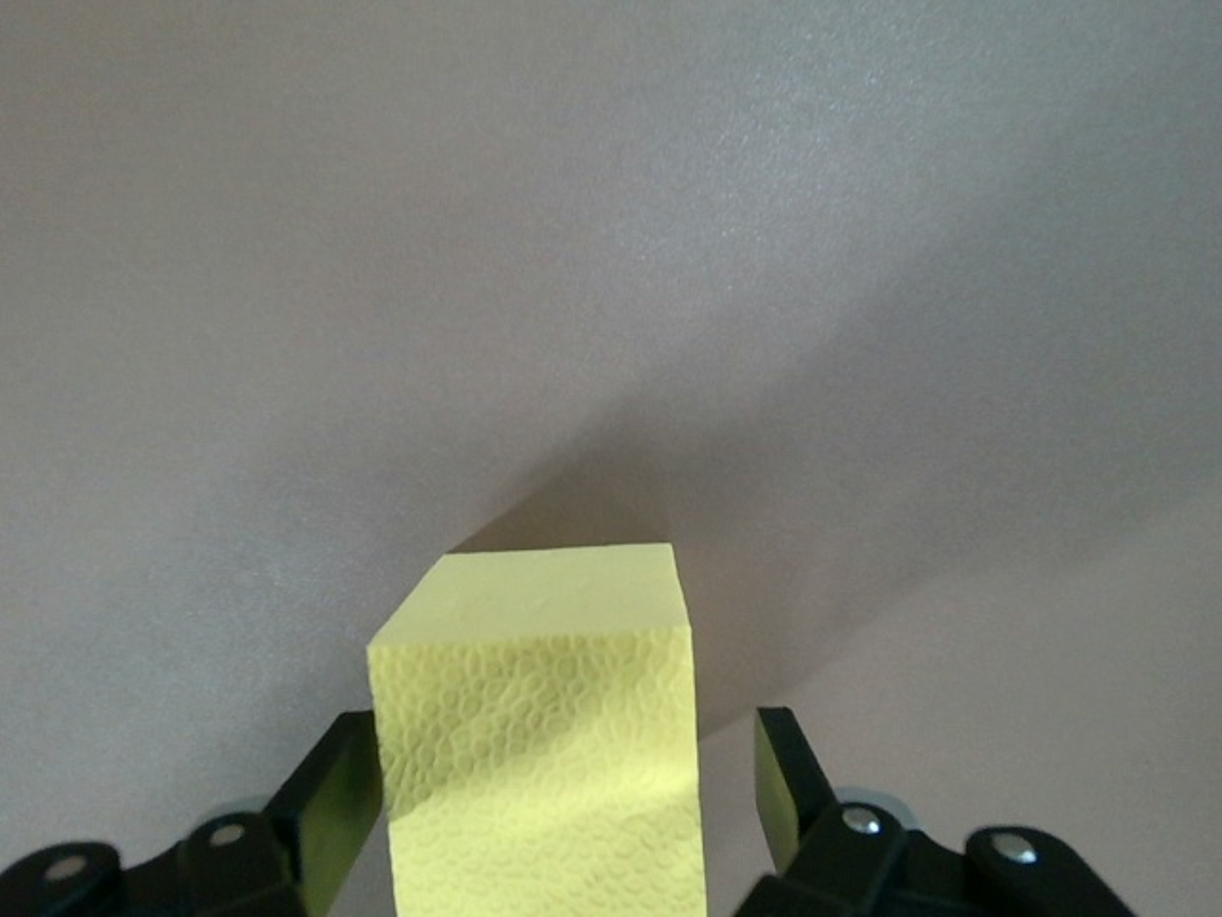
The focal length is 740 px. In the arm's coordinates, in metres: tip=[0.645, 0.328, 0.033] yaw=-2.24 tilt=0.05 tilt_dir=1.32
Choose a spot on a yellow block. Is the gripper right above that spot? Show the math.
Yellow block: at (543, 738)
Spot straight below the gripper: (566, 730)
Offset right in the picture ≈ -0.001 m
Offset up in the picture ≈ 0.013 m
Picture right, in the arm's axes = (cos(yaw), sin(yaw)) = (cos(-2.24), sin(-2.24)) = (-0.620, -0.784)
Picture up, in the arm's axes = (-sin(yaw), cos(yaw)) = (0.784, -0.620)
Move = offset right · picture right + offset up · picture up = -0.001 · (-0.620, -0.784) + 0.013 · (0.784, -0.620) = (0.011, -0.007) m
Target = tip + move = (0.645, 0.328) + (0.011, -0.007) = (0.656, 0.321) m
Length of the move = √(0.011² + (-0.007)²) = 0.013 m
Lined up (within 0.02 m)? 0.013 < 0.02, so yes
